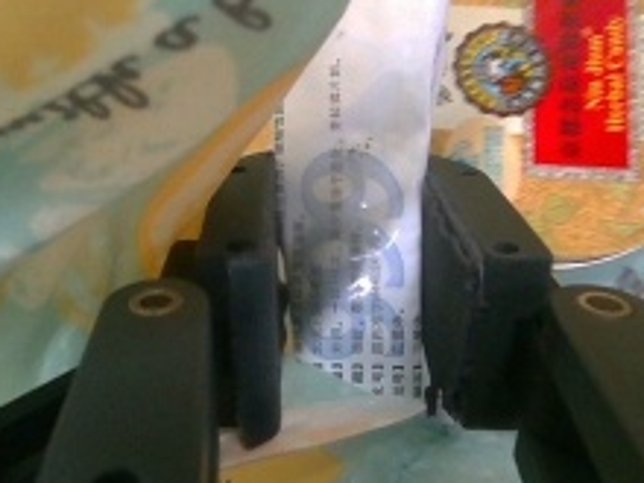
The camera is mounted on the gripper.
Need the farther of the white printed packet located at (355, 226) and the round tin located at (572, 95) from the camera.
round tin
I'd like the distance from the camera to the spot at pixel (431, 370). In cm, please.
9
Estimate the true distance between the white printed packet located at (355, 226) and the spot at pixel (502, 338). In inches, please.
1
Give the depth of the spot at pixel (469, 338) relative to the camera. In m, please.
0.08
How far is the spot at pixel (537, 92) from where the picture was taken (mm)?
121
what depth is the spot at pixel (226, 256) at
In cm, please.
7
